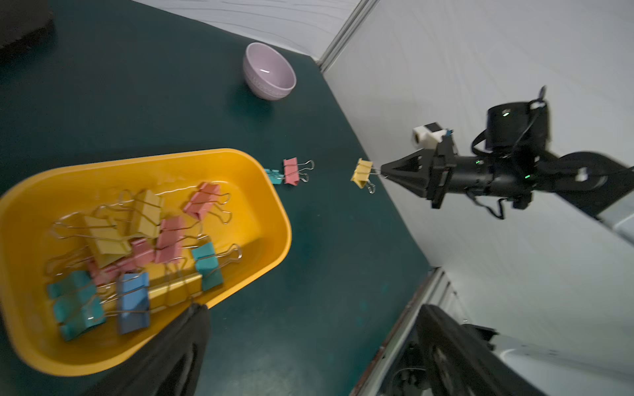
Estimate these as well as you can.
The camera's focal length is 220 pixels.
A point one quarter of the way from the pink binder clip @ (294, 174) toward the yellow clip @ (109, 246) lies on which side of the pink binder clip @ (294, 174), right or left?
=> Left
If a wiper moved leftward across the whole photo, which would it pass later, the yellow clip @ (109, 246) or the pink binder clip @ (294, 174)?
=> The yellow clip
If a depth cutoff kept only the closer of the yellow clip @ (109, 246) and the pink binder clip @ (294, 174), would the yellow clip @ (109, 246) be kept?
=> Yes
